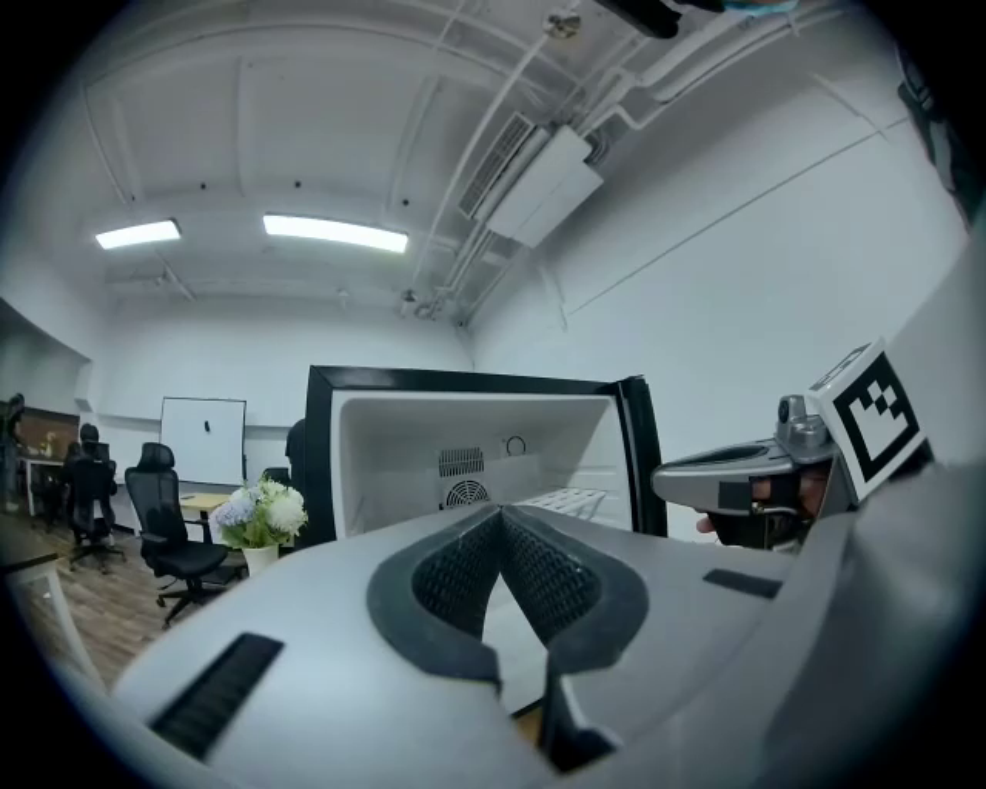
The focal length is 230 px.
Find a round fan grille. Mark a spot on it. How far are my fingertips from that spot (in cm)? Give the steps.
Where the fingertips would meet: at (511, 498), depth ~ 11.0 cm
Round fan grille: at (467, 492), depth ~ 39.7 cm
Ahead = object depth - fingertip depth = 39.7 - 11.0 = 28.7 cm
Right of the fingertips ~ -5.9 cm
Down from the fingertips ~ 12.8 cm
Distance = sqrt(ahead**2 + right**2 + down**2) = sqrt(28.7**2 + (-5.9)**2 + 12.8**2) = 32.0 cm
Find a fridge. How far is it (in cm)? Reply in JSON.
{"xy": [398, 444], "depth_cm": 37.6}
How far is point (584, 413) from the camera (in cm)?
37.4
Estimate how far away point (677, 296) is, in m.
1.15
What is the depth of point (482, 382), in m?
0.24
